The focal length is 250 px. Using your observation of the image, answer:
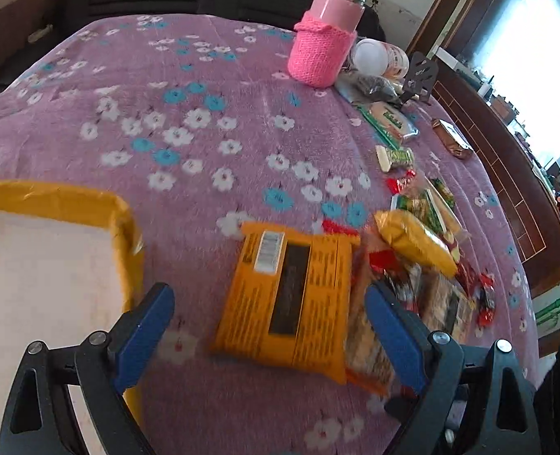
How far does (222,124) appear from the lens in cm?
22.1

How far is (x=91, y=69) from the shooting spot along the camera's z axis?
0.217 m

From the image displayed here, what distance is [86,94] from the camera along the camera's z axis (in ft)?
0.560

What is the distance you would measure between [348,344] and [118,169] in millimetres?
208

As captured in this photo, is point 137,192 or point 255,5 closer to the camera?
point 137,192

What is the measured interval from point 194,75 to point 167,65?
0.049 m

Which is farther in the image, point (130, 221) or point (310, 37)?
point (310, 37)

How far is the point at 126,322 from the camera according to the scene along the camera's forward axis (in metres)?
0.075

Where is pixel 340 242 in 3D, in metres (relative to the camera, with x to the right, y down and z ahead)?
(0.039, 0.010, 0.160)

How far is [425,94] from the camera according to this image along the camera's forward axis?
0.330 meters

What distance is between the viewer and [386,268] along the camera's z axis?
6.56 inches

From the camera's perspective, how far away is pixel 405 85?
0.324m

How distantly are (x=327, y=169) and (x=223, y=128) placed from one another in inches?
4.23

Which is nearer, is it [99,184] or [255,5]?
[99,184]

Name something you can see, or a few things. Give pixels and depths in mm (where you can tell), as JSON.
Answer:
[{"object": "white floor", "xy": [34, 273]}, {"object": "purple flowered tablecloth", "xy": [207, 158], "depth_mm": 201}, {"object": "flat orange biscuit packet", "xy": [294, 293], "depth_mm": 139}]

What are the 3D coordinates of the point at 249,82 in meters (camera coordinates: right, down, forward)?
(-0.034, -0.167, 0.258)

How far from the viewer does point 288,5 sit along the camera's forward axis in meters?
0.915

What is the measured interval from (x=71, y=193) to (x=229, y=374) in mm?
140
